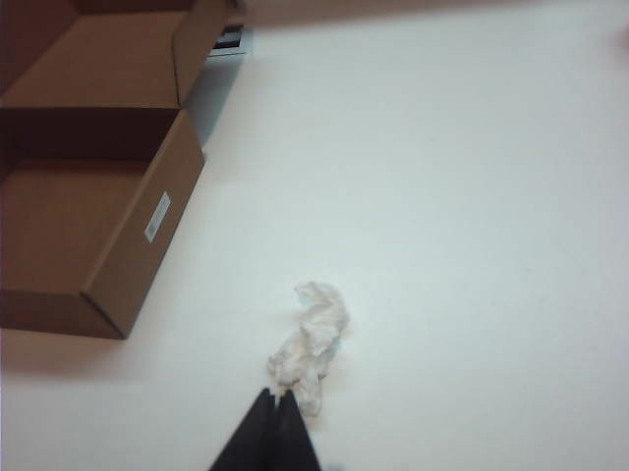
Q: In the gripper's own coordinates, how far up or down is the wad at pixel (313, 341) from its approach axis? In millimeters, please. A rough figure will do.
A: down by 139mm
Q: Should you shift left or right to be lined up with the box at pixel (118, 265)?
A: left
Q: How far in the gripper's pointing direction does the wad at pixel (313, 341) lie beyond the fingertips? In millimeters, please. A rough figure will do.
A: 157mm
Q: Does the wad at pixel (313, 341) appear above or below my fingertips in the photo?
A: above
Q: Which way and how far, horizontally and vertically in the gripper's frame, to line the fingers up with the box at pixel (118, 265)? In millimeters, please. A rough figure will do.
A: left by 130mm / down by 93mm
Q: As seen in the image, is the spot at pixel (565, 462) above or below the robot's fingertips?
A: below
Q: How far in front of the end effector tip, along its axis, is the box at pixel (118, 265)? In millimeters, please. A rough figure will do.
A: 180mm
